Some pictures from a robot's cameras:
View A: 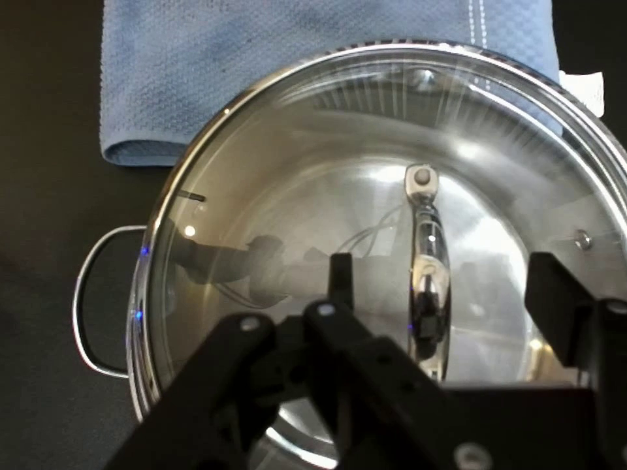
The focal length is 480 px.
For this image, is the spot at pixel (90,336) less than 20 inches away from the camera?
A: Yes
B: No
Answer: A
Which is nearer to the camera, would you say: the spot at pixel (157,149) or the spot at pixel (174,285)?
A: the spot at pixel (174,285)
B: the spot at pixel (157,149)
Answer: A
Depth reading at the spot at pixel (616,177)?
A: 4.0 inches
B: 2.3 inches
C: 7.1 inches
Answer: C
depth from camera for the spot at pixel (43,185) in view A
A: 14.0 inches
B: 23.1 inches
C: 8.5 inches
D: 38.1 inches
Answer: A
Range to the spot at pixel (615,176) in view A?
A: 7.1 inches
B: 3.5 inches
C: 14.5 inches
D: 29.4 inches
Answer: A
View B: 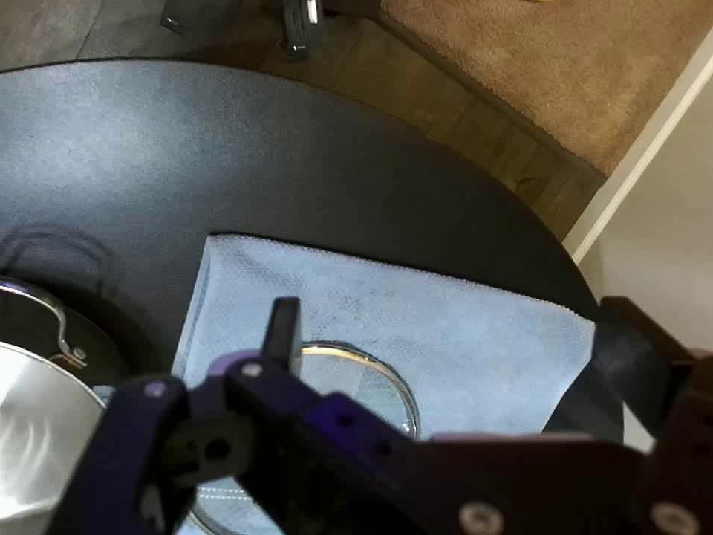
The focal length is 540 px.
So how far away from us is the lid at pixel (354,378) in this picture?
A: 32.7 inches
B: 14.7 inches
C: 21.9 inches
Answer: C
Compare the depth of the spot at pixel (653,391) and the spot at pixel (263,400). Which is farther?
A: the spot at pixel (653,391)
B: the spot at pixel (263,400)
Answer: A
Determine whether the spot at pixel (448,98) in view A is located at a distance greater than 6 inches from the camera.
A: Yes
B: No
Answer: A
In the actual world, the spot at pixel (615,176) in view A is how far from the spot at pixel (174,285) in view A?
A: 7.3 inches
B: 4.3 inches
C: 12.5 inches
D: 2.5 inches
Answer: A
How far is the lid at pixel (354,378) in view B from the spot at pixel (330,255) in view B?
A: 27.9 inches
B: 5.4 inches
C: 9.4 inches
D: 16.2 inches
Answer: B
